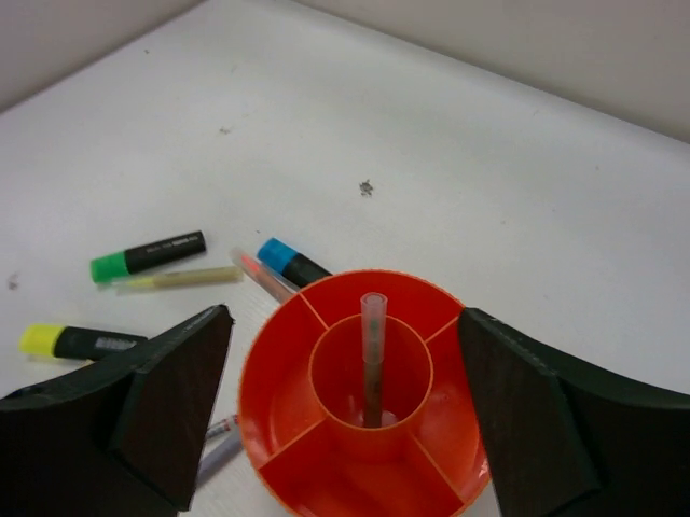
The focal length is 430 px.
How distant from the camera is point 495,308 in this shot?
355 mm

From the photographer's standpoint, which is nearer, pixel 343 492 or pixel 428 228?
pixel 343 492

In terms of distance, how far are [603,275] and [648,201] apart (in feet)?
0.352

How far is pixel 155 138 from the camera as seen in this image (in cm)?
51.2

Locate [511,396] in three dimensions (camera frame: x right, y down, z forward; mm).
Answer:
(41, 34, 101)

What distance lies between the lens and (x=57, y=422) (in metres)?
0.063

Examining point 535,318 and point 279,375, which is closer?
point 279,375

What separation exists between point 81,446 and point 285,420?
0.230m

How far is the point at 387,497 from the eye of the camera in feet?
0.861

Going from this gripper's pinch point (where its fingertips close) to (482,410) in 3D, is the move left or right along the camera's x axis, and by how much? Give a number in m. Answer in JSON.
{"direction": "right", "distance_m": 0.041}

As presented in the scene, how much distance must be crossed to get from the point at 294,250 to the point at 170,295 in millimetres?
119

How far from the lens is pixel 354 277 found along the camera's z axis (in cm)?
27.5

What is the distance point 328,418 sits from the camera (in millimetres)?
208

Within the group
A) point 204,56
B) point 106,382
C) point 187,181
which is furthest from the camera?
point 204,56

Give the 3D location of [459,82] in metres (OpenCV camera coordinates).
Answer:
(0.150, -0.221, 0.536)

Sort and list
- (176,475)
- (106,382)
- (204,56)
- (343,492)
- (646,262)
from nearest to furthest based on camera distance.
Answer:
(106,382)
(176,475)
(343,492)
(646,262)
(204,56)

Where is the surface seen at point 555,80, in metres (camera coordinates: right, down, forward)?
(0.257, -0.211, 0.503)

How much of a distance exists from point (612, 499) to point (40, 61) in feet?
2.493

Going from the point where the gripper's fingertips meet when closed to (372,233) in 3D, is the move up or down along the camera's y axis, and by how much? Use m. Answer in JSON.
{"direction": "up", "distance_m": 0.043}

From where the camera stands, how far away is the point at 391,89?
53.6cm

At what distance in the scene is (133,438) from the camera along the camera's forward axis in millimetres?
84

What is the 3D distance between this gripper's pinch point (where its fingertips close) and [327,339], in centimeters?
8.0

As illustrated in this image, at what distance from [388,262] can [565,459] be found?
0.314m

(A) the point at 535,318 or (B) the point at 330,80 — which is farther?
(B) the point at 330,80

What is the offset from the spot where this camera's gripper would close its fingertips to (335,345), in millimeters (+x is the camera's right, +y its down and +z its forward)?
(-3, 28, 83)

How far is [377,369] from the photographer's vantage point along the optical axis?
0.765 ft

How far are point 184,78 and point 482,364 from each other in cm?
59.8
